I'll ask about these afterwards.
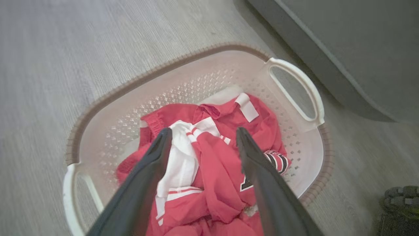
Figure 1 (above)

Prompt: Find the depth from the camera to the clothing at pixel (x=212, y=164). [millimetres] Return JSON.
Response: {"value_mm": 190}

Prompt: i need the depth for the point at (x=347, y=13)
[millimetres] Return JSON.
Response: {"value_mm": 243}

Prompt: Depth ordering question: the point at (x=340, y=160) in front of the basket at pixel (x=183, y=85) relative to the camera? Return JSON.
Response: {"value": false}

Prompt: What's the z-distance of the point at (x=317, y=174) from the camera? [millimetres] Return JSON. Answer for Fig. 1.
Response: {"value_mm": 189}

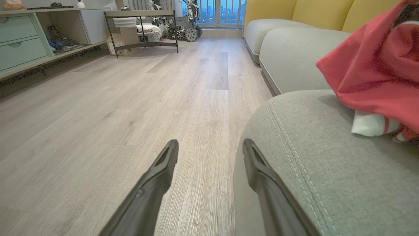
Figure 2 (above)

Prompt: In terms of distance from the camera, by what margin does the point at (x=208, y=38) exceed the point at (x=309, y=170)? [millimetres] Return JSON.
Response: {"value_mm": 2962}

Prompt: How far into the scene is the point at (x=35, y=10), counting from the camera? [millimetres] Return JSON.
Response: {"value_mm": 1150}

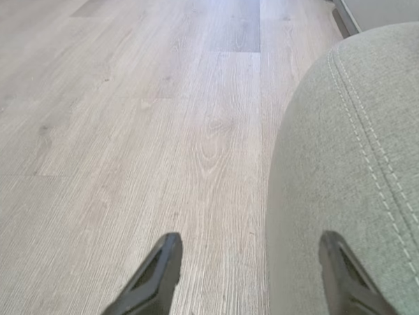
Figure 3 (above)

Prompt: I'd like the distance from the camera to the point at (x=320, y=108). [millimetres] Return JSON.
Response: {"value_mm": 273}

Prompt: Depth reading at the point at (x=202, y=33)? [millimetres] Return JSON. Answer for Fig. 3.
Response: {"value_mm": 1291}

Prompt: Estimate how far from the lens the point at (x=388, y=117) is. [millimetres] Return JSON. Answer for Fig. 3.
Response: {"value_mm": 207}

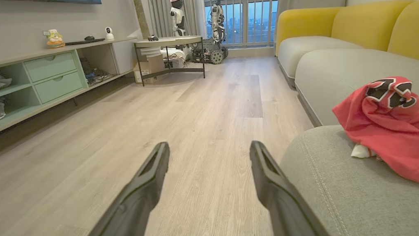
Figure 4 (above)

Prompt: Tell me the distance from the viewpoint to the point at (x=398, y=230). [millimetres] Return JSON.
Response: {"value_mm": 249}

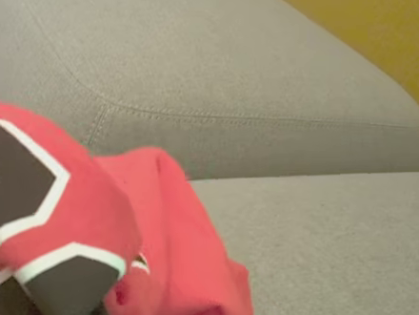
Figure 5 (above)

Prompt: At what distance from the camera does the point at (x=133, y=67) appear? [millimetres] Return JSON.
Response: {"value_mm": 526}

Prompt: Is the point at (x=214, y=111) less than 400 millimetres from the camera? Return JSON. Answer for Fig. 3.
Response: {"value": false}

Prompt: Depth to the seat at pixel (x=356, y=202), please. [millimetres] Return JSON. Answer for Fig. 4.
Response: {"value_mm": 300}

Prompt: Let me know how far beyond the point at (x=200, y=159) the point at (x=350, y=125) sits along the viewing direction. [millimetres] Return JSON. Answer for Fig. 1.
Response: {"value_mm": 213}

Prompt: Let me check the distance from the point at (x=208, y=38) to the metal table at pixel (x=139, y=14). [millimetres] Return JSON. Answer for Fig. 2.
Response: {"value_mm": 1655}

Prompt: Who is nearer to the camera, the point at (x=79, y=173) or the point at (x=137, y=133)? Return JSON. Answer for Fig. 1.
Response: {"value": "point at (x=79, y=173)"}

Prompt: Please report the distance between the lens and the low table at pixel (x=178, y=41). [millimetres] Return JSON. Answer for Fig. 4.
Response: {"value_mm": 2097}

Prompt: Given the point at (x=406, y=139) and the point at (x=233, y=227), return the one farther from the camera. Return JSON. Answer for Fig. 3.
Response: {"value": "point at (x=233, y=227)"}

